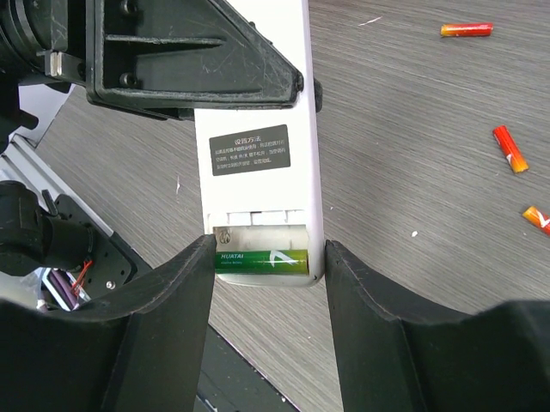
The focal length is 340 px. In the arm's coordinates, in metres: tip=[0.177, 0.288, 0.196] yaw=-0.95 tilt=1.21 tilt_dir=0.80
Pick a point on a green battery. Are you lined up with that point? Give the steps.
Green battery: pixel (259, 262)
Spot straight below the gripper: (270, 246)
Error right in the image ≈ -0.001 m
Error up in the image ≈ -0.008 m
Image right, in the arm's axes = (cos(yaw), sin(yaw)) = (cos(-0.95), sin(-0.95)) = (0.582, -0.813)
Image up, in the arm's axes = (-sin(yaw), cos(yaw)) = (0.813, 0.582)
Move = error right × image right + error up × image up = -0.001 × (0.582, -0.813) + (-0.008) × (0.813, 0.582) = (-0.007, -0.004) m
Goal = tip + move = (0.177, 0.288) + (-0.007, -0.004) = (0.170, 0.284) m
Length of the move = √((-0.007)² + (-0.004)²) = 0.008 m
Lined up (within 0.02 m)? 0.008 < 0.02, so yes
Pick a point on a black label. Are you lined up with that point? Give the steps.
Black label: pixel (260, 149)
Spot straight below the gripper: (270, 246)
Error right in the image ≈ 0.007 m (measured in the arm's xy plane; from this camera angle, the point appears left of the landing spot)
Error up in the image ≈ 0.036 m
Image right, in the arm's axes = (cos(yaw), sin(yaw)) = (cos(-0.95), sin(-0.95)) = (0.582, -0.813)
Image up, in the arm's axes = (-sin(yaw), cos(yaw)) = (0.813, 0.582)
Move = error right × image right + error up × image up = 0.007 × (0.582, -0.813) + 0.036 × (0.813, 0.582) = (0.033, 0.015) m
Goal = tip + move = (0.177, 0.288) + (0.033, 0.015) = (0.210, 0.303) m
Length of the move = √(0.033² + 0.015²) = 0.036 m
Lined up (within 0.02 m)? 0.036 ≥ 0.02, so no
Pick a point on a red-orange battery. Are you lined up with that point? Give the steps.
Red-orange battery: pixel (518, 163)
Spot straight below the gripper: (270, 246)
Error right in the image ≈ 0.138 m
Error up in the image ≈ 0.085 m
Image right, in the arm's axes = (cos(yaw), sin(yaw)) = (cos(-0.95), sin(-0.95)) = (0.582, -0.813)
Image up, in the arm's axes = (-sin(yaw), cos(yaw)) = (0.813, 0.582)
Move = error right × image right + error up × image up = 0.138 × (0.582, -0.813) + 0.085 × (0.813, 0.582) = (0.149, -0.063) m
Goal = tip + move = (0.177, 0.288) + (0.149, -0.063) = (0.326, 0.225) m
Length of the move = √(0.149² + (-0.063)²) = 0.162 m
Lined up (within 0.02 m)? 0.162 ≥ 0.02, so no
